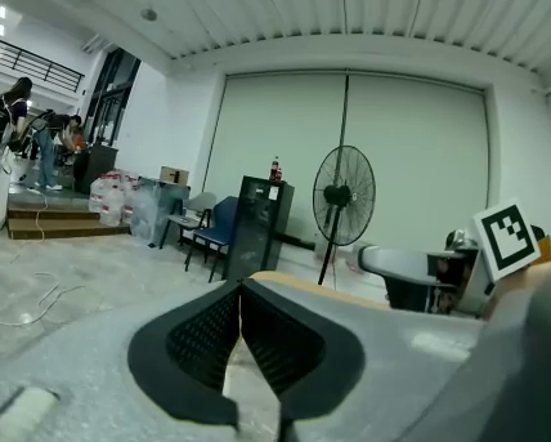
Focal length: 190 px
From the camera's viewpoint, the farther of pixel [259, 271] and pixel [134, 177] is pixel [134, 177].
From the camera's viewpoint, the farther of pixel [131, 278] and pixel [233, 106] is pixel [233, 106].
From the camera's viewpoint, the farther of pixel [216, 146] and pixel [278, 92] is pixel [216, 146].
In this image, the depth of pixel [291, 152] is roughly 7.4 ft.
Pixel [291, 152] and pixel [278, 92] sit about 2.9 ft from each other.
The 3D distance between pixel [131, 278] and pixel [134, 177] comes to 6.1 ft.
